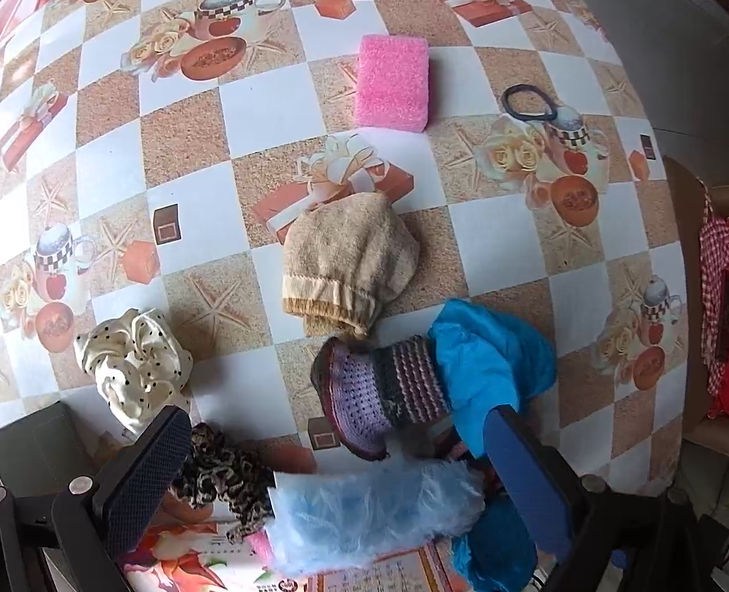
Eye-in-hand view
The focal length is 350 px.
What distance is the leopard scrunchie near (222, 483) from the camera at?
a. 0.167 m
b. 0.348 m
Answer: a.
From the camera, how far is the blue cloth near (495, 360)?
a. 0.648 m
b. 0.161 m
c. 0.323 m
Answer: b.
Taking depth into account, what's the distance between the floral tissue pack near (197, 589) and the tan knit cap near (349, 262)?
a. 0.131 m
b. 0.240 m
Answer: b.
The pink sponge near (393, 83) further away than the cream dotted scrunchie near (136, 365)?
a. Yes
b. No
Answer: a.
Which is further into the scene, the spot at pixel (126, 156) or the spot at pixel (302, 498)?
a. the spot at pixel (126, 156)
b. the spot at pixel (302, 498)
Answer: a.
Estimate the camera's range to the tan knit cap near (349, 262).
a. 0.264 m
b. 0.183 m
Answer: b.
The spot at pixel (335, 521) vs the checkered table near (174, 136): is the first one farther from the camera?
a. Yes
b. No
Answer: b.
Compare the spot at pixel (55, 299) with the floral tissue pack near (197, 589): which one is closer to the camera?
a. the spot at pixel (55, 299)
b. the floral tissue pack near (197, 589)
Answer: b.
